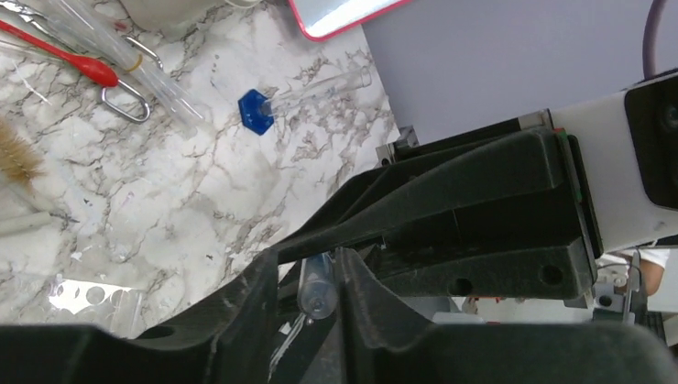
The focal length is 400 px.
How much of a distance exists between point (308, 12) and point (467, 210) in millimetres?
462

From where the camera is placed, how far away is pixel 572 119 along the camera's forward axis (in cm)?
15.6

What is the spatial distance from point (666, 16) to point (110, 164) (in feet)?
2.499

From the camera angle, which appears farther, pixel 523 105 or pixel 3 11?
pixel 523 105

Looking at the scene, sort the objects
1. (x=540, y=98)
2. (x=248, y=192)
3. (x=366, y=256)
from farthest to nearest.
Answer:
(x=540, y=98) > (x=248, y=192) > (x=366, y=256)

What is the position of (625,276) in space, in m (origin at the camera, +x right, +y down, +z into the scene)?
(0.645, 0.190, 0.897)

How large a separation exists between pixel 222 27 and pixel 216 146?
146mm

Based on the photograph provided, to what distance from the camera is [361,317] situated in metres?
0.082

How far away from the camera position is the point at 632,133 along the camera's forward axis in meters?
0.145

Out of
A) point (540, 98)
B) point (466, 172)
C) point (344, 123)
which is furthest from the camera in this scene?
point (540, 98)

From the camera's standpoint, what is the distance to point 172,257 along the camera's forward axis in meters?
0.390

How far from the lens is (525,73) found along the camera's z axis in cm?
71.0

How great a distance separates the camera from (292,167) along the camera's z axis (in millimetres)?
553

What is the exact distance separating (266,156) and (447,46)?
0.434 metres

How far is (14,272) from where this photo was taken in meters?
0.283

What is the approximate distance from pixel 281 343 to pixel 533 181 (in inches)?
16.79

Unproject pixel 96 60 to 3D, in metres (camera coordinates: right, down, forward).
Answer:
(-0.208, -0.112, 0.336)

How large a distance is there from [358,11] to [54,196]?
0.441 metres

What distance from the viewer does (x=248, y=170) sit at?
0.485 metres

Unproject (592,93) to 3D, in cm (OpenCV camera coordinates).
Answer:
(42.6, -16.6, 68.1)

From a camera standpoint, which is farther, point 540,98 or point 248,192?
point 540,98

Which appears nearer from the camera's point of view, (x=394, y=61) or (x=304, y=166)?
(x=304, y=166)

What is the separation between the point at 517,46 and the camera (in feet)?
2.275
